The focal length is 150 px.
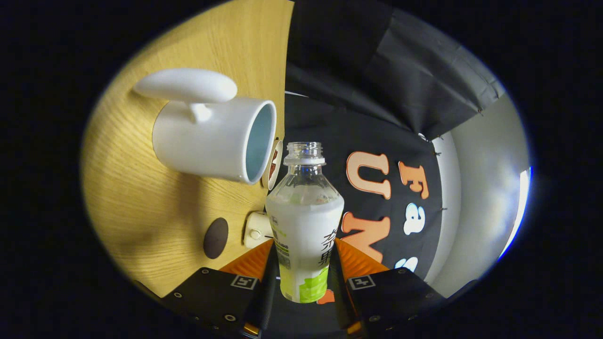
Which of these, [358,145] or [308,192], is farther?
[358,145]

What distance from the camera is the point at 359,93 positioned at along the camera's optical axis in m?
0.781

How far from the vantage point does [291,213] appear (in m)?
0.087

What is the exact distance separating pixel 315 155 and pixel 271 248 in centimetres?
9.7

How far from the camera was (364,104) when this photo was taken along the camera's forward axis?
860 millimetres

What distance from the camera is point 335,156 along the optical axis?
0.773 metres

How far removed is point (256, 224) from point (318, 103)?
2.854 feet

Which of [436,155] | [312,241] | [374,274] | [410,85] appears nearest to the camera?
[374,274]

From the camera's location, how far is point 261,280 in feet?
0.235

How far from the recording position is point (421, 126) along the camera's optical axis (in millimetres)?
933

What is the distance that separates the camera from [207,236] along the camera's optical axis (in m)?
0.167

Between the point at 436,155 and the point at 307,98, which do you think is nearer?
the point at 307,98

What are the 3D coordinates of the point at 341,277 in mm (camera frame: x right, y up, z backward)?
(23, -74, -75)

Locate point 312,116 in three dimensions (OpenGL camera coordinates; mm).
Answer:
(39, 395, -840)

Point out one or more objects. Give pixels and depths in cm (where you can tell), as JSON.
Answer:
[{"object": "uncapped plastic bottle", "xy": [304, 221], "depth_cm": 8.7}, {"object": "wooden table", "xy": [141, 207]}, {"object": "white cup", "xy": [207, 141]}, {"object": "dark brown round coaster", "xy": [215, 238]}]

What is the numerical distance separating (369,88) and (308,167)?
3.126ft

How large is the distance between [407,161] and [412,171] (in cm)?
8.9

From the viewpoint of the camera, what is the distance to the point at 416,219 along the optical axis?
0.751m
